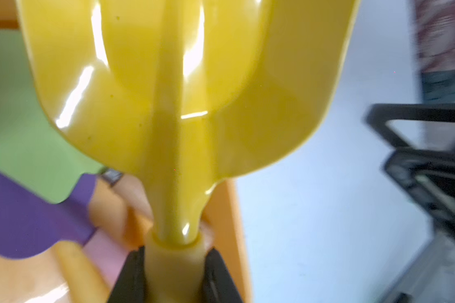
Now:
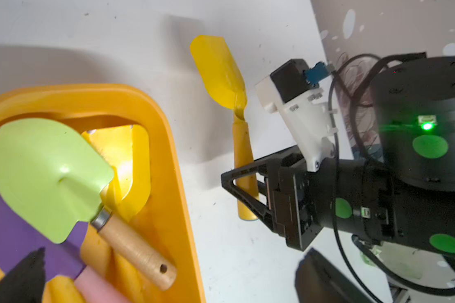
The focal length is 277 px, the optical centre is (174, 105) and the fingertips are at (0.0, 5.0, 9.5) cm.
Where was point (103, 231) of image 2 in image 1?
[118, 187]
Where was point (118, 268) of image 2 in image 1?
[138, 230]
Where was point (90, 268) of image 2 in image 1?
[102, 232]
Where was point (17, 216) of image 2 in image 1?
[1, 176]
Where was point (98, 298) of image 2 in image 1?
[112, 267]
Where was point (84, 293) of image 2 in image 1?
[95, 263]
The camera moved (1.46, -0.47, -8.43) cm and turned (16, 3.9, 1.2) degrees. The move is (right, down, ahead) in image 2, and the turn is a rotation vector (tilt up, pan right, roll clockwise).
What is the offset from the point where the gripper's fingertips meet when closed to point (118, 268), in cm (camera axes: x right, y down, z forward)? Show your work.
In image 1: (138, 230)
Lens distortion: small
With the camera's turn undone = (138, 230) rotated by (-16, -3.9, -1.2) degrees = (114, 344)
Disparity in y = 344 - 268 = 76 px
Pixels from centre = 344 - 105 = 239 px
Depth = (focal length * move down - pixels from centre * move ahead) / disparity = (277 * (-0.47) - 239 * (-8.43)) / 76 = (-130.19 - (-2014.77)) / 76 = 1884.58 / 76 = 24.8 cm
Right of the camera ≈ -5.0 cm
Down from the camera ≈ 13.8 cm
From the fingertips = (right, down, depth) - fingertips = (-5.0, 13.8, 24.8) - (0.0, 5.0, 9.5) = (-5.0, 8.8, 15.3) cm
Between the fingers? no
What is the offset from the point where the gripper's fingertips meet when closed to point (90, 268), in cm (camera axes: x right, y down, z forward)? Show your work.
In image 1: (102, 232)
Lens distortion: small
With the camera's turn undone = (102, 232) rotated by (-16, -3.9, -1.2) degrees = (69, 350)
Disparity in y = 350 - 268 = 82 px
Pixels from centre = 350 - 105 = 245 px
Depth = (focal length * move down - pixels from centre * move ahead) / disparity = (277 * (-0.47) - 245 * (-8.43)) / 82 = (-130.19 - (-2065.35)) / 82 = 1935.16 / 82 = 23.6 cm
Right of the camera ≈ -7.2 cm
Down from the camera ≈ 13.0 cm
From the fingertips = (right, down, depth) - fingertips = (-7.2, 13.0, 23.6) - (0.0, 5.0, 9.5) = (-7.2, 8.0, 14.1) cm
Between the fingers? no
